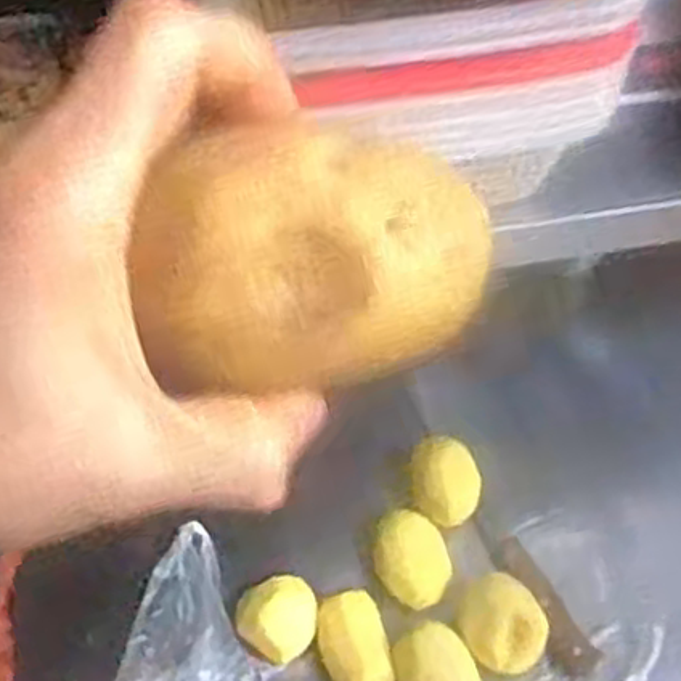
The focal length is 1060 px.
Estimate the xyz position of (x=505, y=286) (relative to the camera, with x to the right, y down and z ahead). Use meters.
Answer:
(0.148, -0.047, 0.983)

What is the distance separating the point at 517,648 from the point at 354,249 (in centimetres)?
64.5

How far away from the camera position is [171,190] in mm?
224

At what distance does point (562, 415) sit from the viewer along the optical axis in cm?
98.1

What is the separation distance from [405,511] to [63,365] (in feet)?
2.199

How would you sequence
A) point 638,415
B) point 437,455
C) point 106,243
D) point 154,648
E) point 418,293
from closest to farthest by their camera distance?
1. point 106,243
2. point 418,293
3. point 154,648
4. point 437,455
5. point 638,415

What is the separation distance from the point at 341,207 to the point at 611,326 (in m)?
0.813

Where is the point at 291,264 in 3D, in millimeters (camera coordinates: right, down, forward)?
(-10, -16, 224)

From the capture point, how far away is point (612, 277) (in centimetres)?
99.6

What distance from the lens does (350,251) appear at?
0.223 m

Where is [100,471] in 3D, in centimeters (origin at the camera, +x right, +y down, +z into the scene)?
(-4.9, 2.7, 21.4)

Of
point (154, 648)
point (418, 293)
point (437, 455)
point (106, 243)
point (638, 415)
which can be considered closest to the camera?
point (106, 243)

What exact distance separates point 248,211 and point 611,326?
2.684 feet

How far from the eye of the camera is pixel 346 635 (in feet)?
2.562

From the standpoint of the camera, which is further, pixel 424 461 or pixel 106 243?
pixel 424 461

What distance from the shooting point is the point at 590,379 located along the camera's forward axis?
0.991 metres

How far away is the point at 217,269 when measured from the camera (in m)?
0.224

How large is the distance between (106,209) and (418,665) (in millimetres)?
620

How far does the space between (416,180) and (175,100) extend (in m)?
0.053

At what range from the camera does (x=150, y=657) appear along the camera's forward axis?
2.519 feet

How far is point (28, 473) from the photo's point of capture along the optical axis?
210mm

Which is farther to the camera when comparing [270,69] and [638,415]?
[638,415]

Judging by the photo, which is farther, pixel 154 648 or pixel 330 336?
pixel 154 648
